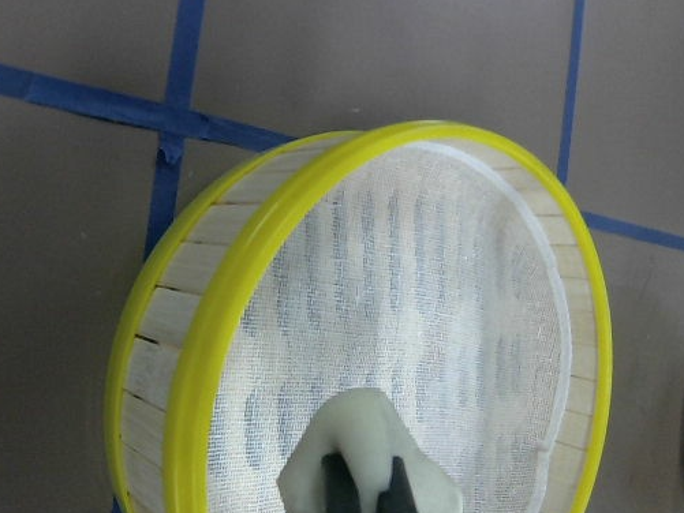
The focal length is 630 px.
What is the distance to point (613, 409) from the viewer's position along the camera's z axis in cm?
43.3

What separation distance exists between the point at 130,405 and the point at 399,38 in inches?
8.04

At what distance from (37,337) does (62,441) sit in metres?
0.04

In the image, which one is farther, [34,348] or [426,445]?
[426,445]

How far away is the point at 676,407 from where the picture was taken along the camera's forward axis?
48.8cm

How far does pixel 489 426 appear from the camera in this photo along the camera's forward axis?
311mm

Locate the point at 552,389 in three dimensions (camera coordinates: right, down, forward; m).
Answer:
(0.104, 0.066, 0.316)

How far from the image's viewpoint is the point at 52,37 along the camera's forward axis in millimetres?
208

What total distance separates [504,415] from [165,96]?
216mm

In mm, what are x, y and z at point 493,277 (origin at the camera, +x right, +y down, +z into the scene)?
(72, 10, 303)

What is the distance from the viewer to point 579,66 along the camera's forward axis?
390 millimetres

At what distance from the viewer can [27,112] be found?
0.671ft

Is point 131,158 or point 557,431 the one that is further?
point 557,431

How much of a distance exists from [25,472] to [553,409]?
238 millimetres

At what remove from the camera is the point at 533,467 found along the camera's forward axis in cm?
31.4

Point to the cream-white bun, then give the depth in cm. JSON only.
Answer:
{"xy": [358, 445], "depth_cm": 15.3}

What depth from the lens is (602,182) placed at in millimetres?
411

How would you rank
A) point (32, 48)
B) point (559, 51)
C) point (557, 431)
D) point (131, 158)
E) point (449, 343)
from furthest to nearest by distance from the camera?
point (559, 51) → point (557, 431) → point (449, 343) → point (131, 158) → point (32, 48)
